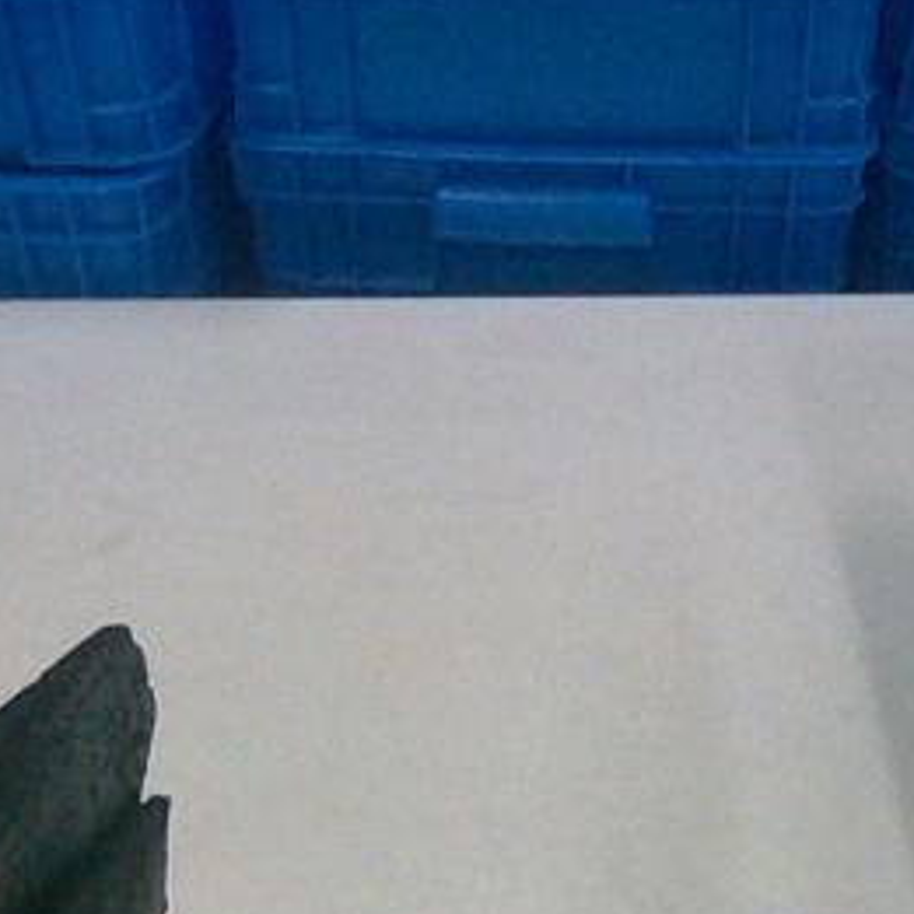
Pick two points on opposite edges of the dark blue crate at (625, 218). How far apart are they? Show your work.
True span ~ 29.4 cm
Edges: (253, 214), (851, 222)
Span in pixels = sqrt((851 - 253)**2 + (222 - 214)**2) = 598 px
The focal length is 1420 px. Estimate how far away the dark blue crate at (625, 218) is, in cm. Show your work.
Depth = focal length * true span / span in pixels = 1420 * 29.4 / 598 = 69.8 cm
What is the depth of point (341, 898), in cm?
37.2
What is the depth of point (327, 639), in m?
0.458
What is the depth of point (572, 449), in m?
0.549
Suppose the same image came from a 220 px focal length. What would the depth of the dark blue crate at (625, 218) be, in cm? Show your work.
Depth = focal length * true span / span in pixels = 220 * 29.4 / 598 = 10.8 cm
